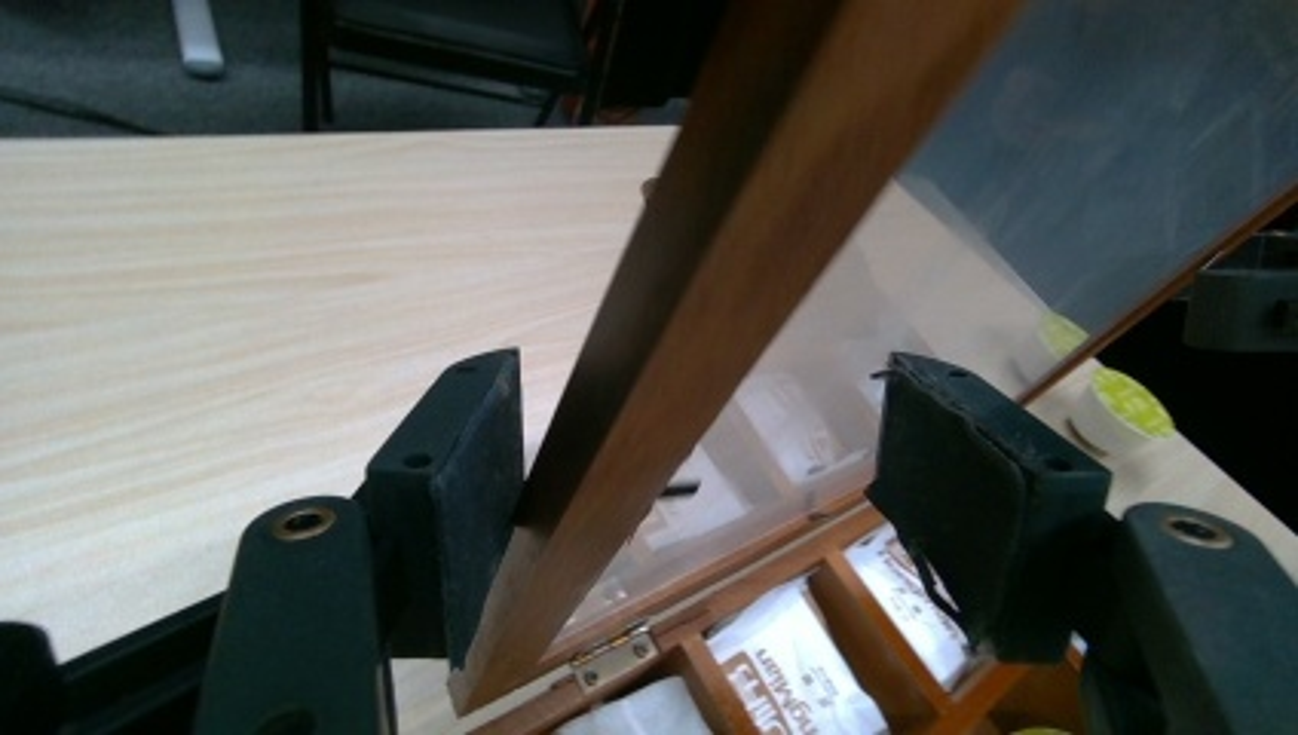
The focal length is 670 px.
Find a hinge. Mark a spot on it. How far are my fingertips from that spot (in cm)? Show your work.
Where the fingertips would meet: at (705, 411), depth ~ 11.4 cm
Hinge: at (607, 663), depth ~ 17.6 cm
Forward = object depth - fingertip depth = 17.6 - 11.4 = 6.2 cm
Right of the fingertips ~ -2.1 cm
Down from the fingertips ~ 7.1 cm
Straight-line distance = sqrt(forward**2 + right**2 + down**2) = sqrt(6.2**2 + (-2.1)**2 + 7.1**2) = 9.7 cm
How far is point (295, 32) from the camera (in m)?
1.551
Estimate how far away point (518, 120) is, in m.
1.554
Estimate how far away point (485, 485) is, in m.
0.080
